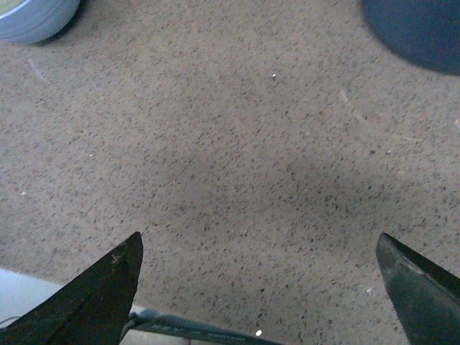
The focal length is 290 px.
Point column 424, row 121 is 0mm above the work surface.
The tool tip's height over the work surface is 109mm.
